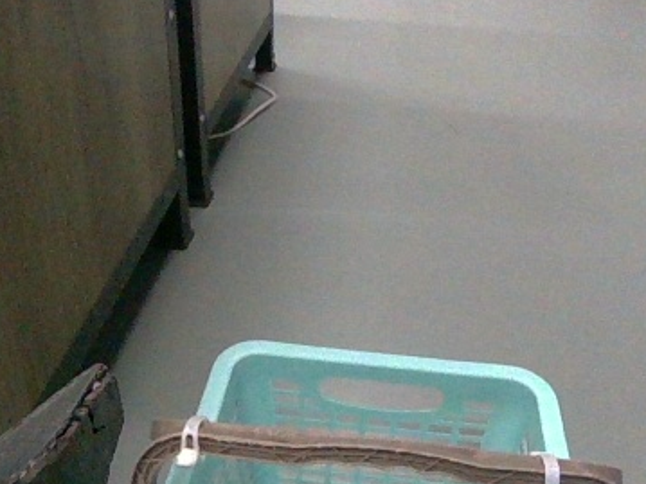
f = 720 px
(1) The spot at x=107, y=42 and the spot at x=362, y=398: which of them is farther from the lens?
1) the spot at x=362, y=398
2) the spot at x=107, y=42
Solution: 2
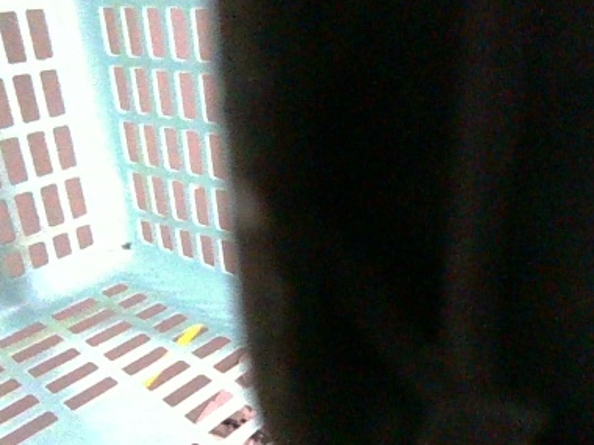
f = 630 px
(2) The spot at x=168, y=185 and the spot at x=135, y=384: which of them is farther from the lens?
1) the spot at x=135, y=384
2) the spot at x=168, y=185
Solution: 2
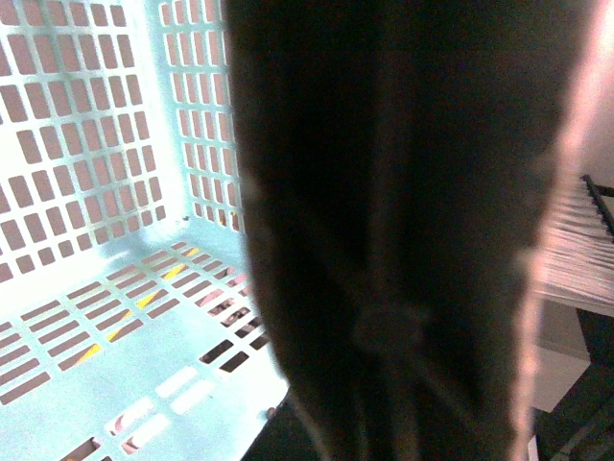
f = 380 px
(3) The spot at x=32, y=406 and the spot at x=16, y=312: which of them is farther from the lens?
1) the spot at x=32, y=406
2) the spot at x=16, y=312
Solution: 2
